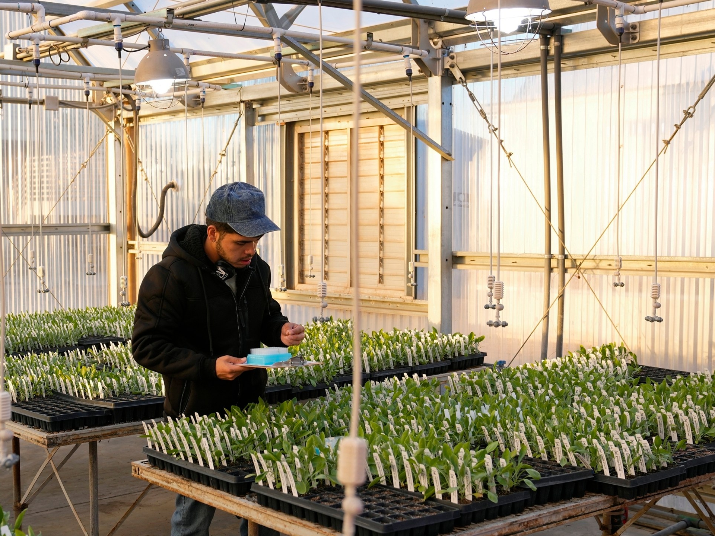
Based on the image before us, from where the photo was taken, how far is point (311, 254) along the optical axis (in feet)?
23.9

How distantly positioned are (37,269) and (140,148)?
1956mm

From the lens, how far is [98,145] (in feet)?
31.0

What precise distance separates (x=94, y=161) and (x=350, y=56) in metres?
3.85

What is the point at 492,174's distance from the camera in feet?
20.3

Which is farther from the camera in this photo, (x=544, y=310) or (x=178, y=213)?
(x=178, y=213)

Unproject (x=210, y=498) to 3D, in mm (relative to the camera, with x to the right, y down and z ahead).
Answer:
(-475, 744, 2861)

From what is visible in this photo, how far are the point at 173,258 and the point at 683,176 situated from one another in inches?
131

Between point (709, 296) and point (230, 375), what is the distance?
127 inches

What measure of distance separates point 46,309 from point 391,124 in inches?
169

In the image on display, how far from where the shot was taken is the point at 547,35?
18.6 feet

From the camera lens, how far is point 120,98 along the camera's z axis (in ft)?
23.1

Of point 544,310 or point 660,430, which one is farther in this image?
point 544,310

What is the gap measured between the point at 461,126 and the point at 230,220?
3702 millimetres

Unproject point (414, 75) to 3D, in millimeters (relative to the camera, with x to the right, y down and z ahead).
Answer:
(426, -1450, 6679)

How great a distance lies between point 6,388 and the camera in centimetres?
441

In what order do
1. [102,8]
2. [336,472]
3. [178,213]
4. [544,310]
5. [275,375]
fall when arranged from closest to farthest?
[336,472]
[275,375]
[544,310]
[102,8]
[178,213]

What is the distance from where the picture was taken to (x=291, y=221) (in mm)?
8078

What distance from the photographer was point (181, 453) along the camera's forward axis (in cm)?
302

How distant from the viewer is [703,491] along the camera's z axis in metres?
5.23

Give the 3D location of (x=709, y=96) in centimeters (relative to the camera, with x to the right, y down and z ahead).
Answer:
(201, -98, 511)

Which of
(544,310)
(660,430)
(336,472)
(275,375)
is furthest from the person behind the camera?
(544,310)

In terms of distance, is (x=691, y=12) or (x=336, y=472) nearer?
(x=336, y=472)
